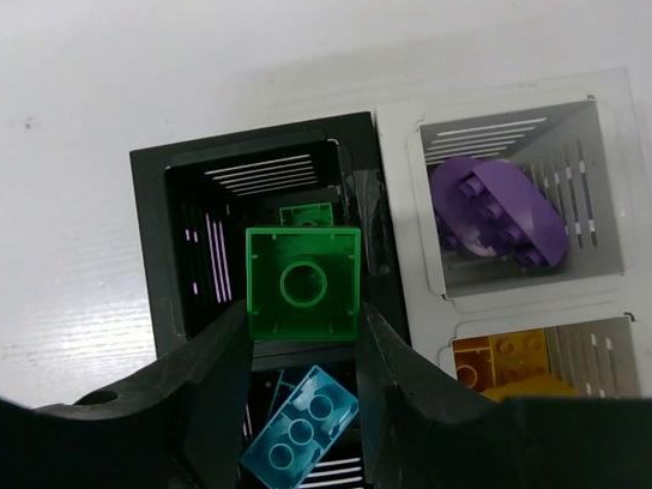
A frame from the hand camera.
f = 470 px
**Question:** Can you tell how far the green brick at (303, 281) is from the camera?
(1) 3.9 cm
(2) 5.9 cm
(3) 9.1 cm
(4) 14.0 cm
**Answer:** 4

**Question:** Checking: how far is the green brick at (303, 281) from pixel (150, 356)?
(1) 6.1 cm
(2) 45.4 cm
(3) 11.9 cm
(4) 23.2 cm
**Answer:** 4

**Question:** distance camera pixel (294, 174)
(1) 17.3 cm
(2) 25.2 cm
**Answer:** 2

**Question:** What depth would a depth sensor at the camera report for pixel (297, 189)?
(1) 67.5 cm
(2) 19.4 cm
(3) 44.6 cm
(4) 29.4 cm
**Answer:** 4

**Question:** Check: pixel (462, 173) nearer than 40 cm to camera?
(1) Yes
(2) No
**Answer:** 1

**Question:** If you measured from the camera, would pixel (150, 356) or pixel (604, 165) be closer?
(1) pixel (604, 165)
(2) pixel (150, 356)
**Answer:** 1

